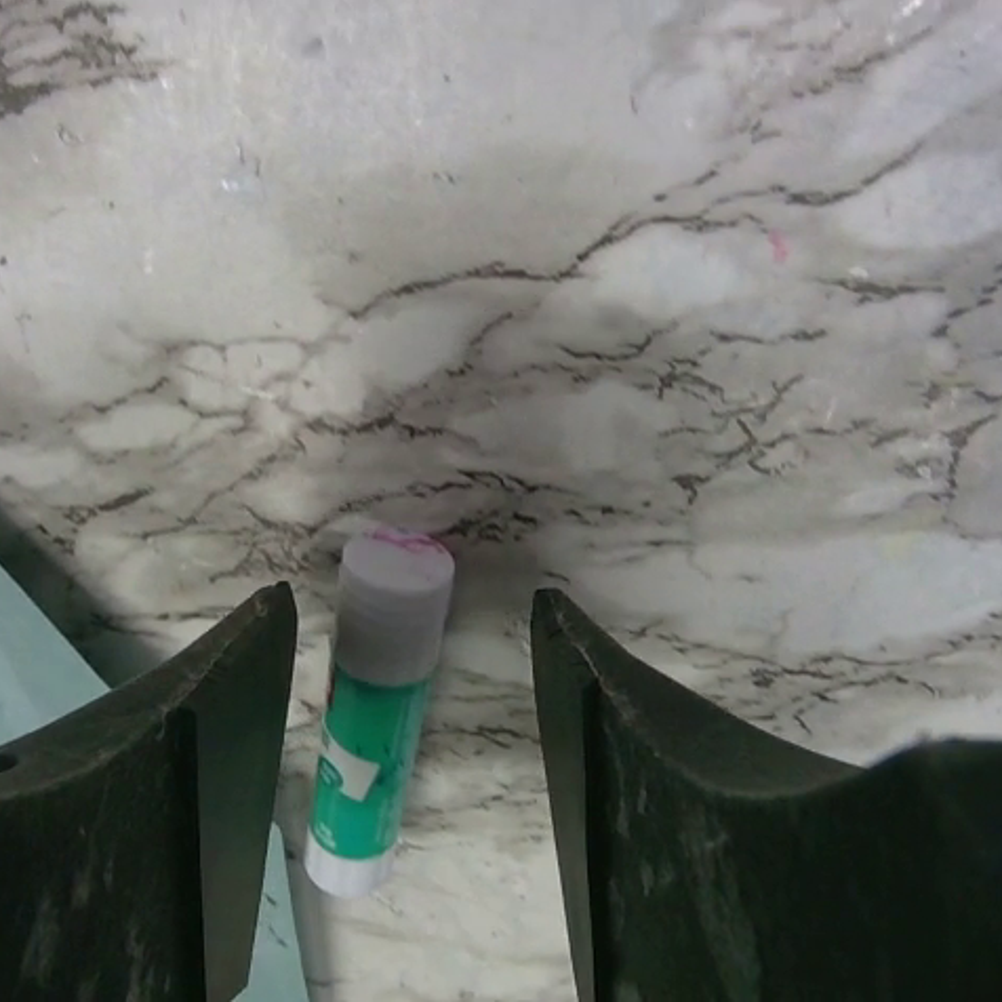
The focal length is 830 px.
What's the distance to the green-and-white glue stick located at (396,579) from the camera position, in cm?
14.0cm
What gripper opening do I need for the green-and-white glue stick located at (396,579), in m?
0.018m
